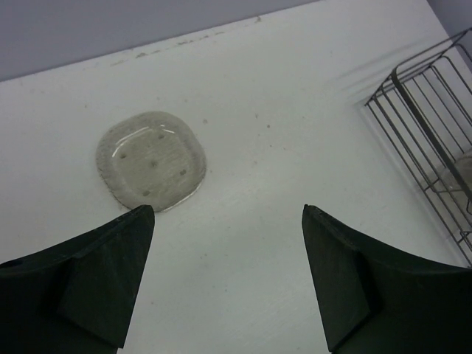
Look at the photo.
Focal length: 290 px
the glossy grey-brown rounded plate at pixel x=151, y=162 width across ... 15 centimetres
